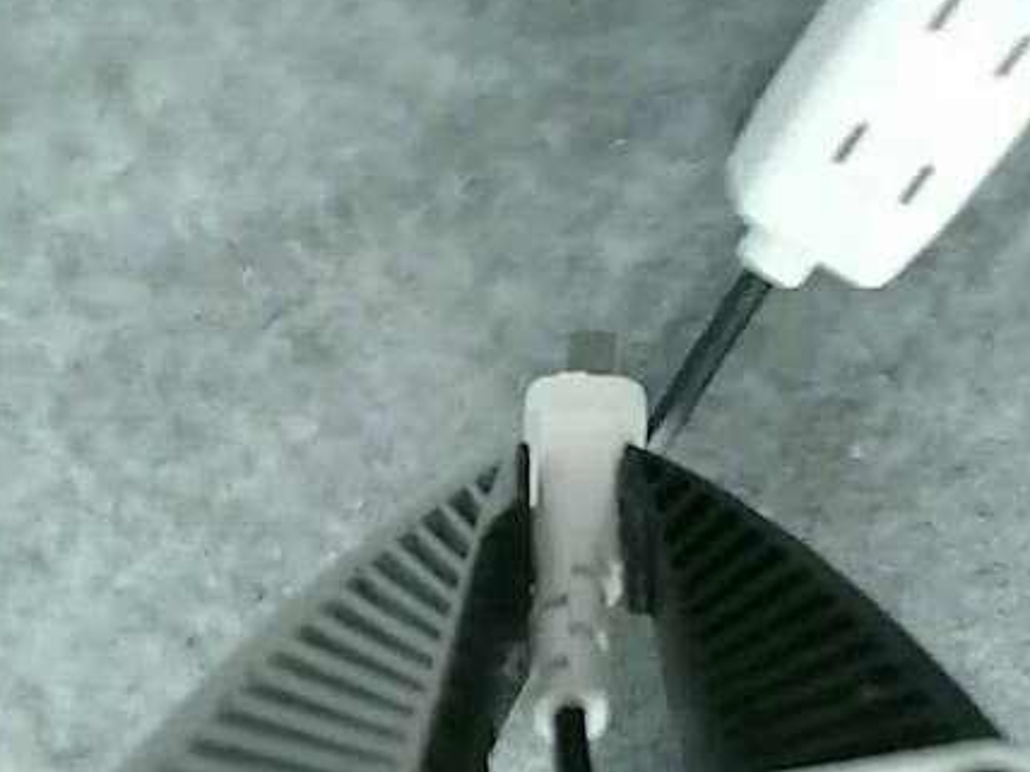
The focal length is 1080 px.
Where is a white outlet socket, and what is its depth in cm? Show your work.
Pixel: (910, 97)
Edge pixels: (795, 49), (979, 189)
Size in pixels = sqrt((979 - 795)**2 + (189 - 49)**2) = 231 px
Physical size ~ 3.4 cm
Distance from the camera = focal length * physical size / size in pixels = 1080 * 3.4 / 231 = 15.9 cm
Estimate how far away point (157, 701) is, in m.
0.233
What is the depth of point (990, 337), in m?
0.196
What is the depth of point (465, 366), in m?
0.195
